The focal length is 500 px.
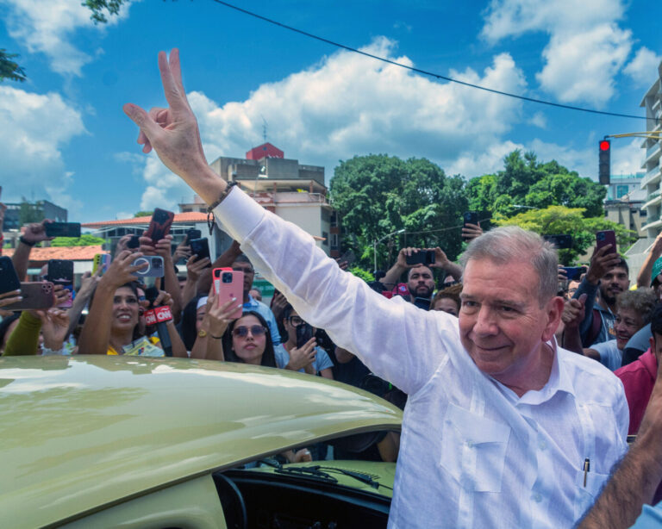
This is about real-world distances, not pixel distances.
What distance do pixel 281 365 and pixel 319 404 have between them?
8.21ft

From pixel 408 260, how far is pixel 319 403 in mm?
4303

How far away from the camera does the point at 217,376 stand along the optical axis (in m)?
1.62

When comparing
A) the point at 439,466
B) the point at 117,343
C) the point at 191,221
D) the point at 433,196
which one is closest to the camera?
the point at 439,466

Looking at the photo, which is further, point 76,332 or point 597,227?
point 597,227

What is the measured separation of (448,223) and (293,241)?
4108 cm

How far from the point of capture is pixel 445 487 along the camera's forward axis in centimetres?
138

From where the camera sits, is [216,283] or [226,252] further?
[226,252]

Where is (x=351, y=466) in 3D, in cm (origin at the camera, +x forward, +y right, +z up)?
(215, 9, -86)

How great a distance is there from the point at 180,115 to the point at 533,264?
1197 mm

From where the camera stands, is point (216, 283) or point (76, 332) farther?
point (76, 332)

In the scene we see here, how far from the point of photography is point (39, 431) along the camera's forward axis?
1.11m

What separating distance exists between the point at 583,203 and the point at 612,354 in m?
41.8

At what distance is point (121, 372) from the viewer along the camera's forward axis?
1.56 m

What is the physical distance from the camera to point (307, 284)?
1503mm

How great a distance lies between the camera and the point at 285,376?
177 cm

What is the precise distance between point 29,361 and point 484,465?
1.50 metres

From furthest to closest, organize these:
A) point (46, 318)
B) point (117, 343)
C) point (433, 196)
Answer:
point (433, 196)
point (117, 343)
point (46, 318)

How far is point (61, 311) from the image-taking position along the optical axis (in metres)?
3.09

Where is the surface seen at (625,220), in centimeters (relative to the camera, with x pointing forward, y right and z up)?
(6356, 3708, 548)

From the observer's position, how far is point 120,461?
104 cm

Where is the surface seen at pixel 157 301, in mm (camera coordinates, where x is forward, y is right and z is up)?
(3883, -1336, -282)

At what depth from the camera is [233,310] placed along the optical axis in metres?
2.96
